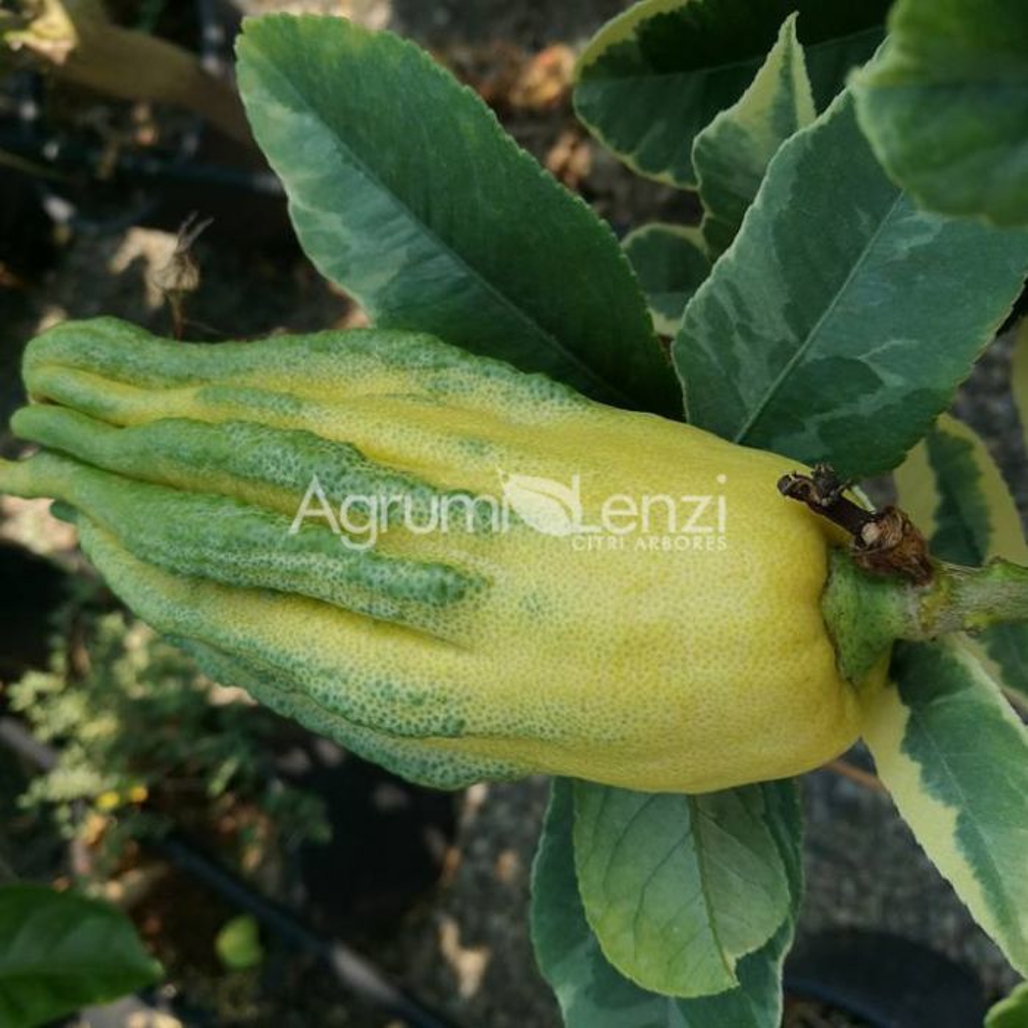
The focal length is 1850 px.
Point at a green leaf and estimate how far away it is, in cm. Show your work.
Pixel: (441, 209)
Endpoints: (243, 37), (674, 411)
Apparent size = sqrt((674 - 243)**2 + (411 - 37)**2) = 571 px
True size ~ 9.8 cm
Distance from the camera = focal length * true size / apparent size = 1850 * 9.8 / 571 = 31.8 cm
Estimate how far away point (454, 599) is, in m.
0.272
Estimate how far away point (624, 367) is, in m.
0.323
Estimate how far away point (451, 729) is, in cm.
27.7
